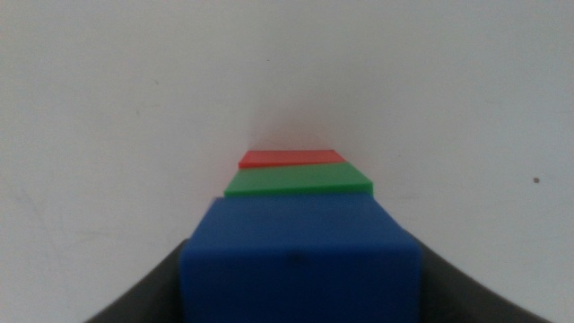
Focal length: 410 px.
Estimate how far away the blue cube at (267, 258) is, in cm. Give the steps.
Physical size ≈ 5.8 cm
Opposite edges: (180, 258), (421, 258)
Size in the image = 421 - 180 = 241 px
Distance = focal length × physical size / size in the image = 410 × 5.8 / 241 = 9.9 cm
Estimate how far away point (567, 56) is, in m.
0.238
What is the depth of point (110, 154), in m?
0.229
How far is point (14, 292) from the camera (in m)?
0.237
